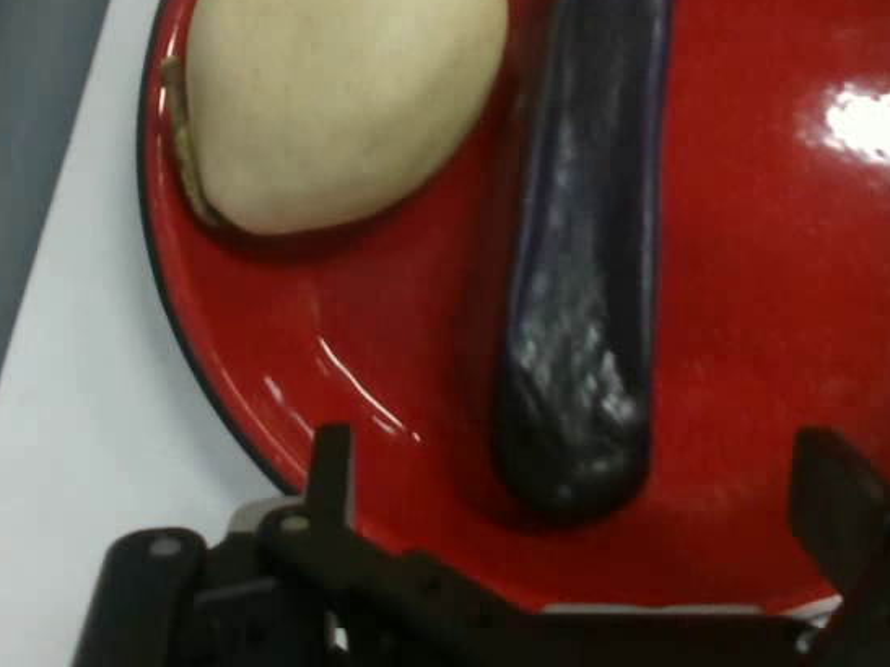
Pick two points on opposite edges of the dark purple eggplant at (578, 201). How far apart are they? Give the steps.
Actual size ≈ 3.2 cm
Opposite edges: (522, 197), (657, 207)
Apparent size = √((657 − 522)² + (207 − 197)²) = 135 px
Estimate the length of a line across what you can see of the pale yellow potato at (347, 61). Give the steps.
Actual size ≈ 8.3 cm
Opposite edges: (163, 61), (501, 61)
Apparent size = 501 − 163 = 338 px
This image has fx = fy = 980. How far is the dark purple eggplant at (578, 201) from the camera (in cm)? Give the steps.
Depth = focal length × actual size / apparent size = 980 × 3.2 / 135 = 23.2 cm
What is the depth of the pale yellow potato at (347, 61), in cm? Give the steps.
Depth = focal length × actual size / apparent size = 980 × 8.3 / 338 = 24.1 cm
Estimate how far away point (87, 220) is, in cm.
29.5
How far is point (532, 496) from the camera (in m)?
0.23
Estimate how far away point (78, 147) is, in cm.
29.8
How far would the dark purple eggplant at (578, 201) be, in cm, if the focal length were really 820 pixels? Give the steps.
Depth = focal length × actual size / apparent size = 820 × 3.2 / 135 = 19.4 cm
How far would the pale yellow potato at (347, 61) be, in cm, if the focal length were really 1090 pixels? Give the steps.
Depth = focal length × actual size / apparent size = 1090 × 8.3 / 338 = 26.8 cm
